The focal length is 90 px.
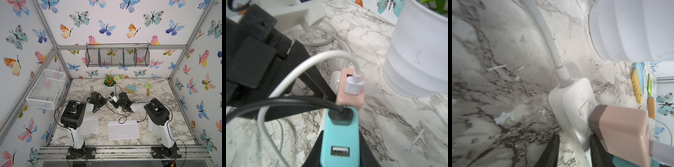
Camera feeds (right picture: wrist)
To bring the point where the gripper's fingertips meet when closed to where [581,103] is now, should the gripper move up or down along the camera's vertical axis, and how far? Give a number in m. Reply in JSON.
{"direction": "up", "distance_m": 0.036}

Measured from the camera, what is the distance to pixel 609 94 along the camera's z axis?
0.551ft

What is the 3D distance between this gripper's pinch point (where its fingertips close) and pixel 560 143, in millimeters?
18

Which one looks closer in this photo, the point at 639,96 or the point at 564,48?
the point at 564,48

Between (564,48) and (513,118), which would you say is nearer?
(513,118)

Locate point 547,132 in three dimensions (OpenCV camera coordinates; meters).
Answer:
(-0.015, 0.045, 0.094)

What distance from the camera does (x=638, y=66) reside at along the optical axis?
262mm

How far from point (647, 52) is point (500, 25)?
141mm

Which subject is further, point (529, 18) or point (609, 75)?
point (609, 75)

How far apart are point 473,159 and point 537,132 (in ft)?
0.14

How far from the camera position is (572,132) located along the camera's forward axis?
3.13 inches

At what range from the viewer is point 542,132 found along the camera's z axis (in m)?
0.09

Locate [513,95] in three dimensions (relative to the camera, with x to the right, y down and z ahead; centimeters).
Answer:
(-3.8, 0.9, 7.9)

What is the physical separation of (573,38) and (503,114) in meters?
0.10

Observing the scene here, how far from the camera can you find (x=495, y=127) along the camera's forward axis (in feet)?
0.23

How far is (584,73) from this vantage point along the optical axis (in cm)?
12.8

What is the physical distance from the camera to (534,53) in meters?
0.09

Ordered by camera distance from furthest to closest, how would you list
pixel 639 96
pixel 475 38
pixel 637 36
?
pixel 639 96
pixel 637 36
pixel 475 38

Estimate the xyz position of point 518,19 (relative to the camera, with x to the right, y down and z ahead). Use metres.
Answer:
(-0.036, -0.049, 0.082)

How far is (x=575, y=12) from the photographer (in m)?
0.12

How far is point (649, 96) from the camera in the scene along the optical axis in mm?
369

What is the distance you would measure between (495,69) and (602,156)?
9.4 cm

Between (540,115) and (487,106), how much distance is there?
3.9 cm

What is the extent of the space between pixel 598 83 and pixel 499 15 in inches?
5.27

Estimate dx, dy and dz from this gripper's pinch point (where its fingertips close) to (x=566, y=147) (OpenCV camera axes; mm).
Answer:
(-6, 17, 13)

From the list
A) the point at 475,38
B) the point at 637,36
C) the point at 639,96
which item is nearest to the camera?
the point at 475,38

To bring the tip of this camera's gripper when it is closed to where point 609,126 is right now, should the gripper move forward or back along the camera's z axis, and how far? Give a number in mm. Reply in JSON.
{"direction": "back", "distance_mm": 27}
